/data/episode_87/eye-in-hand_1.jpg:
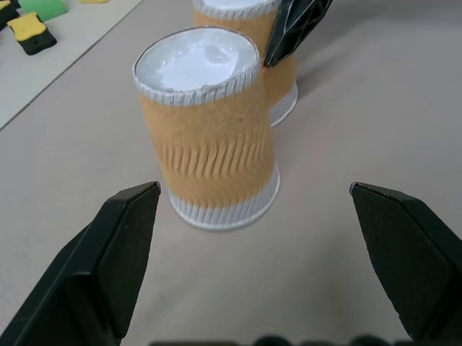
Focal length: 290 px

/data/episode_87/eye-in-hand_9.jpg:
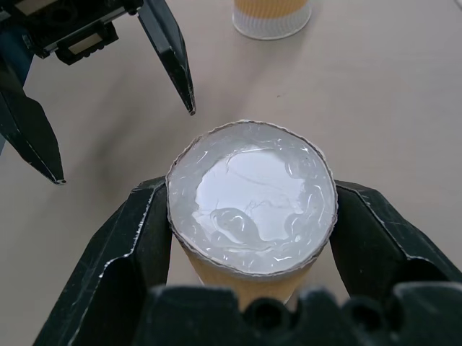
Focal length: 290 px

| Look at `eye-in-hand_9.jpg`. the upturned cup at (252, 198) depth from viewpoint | 8.9cm |
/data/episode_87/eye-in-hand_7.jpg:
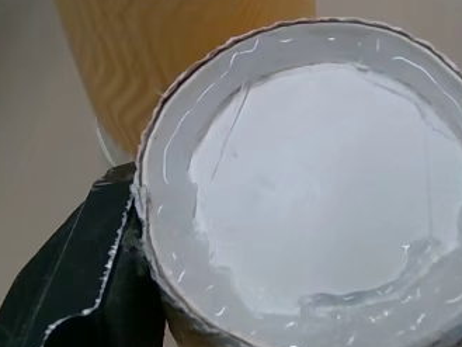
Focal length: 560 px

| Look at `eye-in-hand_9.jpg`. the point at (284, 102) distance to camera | 21.6cm |
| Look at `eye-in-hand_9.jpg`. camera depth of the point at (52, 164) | 13.6cm |
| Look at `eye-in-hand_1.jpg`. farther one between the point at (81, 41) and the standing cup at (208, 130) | The point at (81, 41) |
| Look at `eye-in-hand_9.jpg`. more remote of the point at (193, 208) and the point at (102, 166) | The point at (102, 166) |
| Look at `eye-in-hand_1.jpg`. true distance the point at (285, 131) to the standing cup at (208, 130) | 9.5cm |
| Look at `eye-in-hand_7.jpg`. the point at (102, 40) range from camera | 10.9cm |
